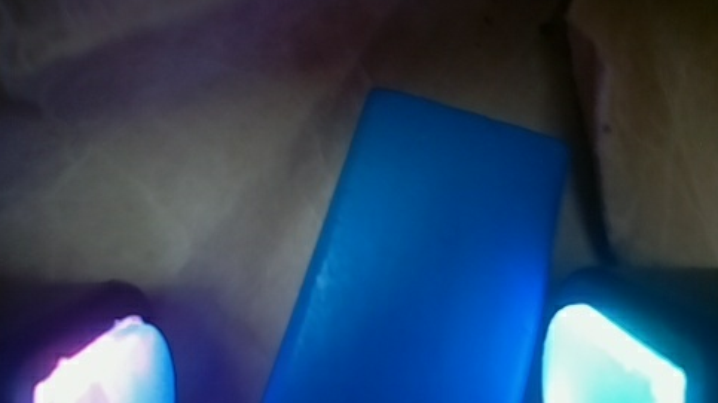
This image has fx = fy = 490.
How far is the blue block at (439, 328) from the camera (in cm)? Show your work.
Real size ≈ 2.9 cm
Edge pixels: (301, 288), (531, 355)
Size in the image = √((531 - 301)² + (355 - 288)²) = 240 px
Distance = focal length · real size / size in the image = 490 · 2.9 / 240 = 5.9 cm
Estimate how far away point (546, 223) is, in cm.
6.2
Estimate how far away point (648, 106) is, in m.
0.078
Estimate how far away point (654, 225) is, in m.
0.073
